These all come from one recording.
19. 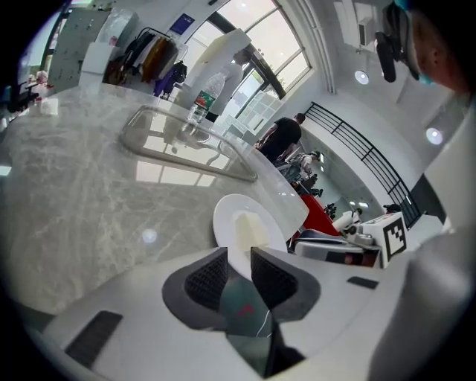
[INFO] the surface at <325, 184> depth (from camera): 5.6 m
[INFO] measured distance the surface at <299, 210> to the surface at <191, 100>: 1.8 m
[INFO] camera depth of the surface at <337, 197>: 5.1 m
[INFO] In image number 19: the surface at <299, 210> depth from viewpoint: 0.5 m
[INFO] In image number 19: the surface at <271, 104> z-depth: 2.5 m
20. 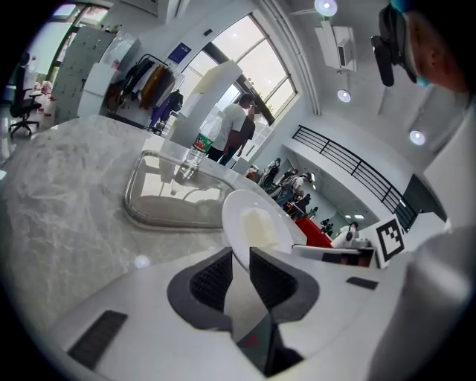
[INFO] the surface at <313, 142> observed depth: 4.2 m
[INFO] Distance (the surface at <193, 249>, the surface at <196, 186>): 0.2 m
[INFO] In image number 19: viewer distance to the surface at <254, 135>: 2.8 m
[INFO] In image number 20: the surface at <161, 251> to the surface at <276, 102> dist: 5.2 m
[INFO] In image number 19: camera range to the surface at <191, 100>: 1.3 m
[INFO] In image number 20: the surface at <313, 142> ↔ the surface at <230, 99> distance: 3.8 m
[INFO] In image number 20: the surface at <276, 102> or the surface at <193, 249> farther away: the surface at <276, 102>
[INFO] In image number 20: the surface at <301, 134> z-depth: 4.6 m
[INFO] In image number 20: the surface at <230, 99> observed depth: 2.9 m
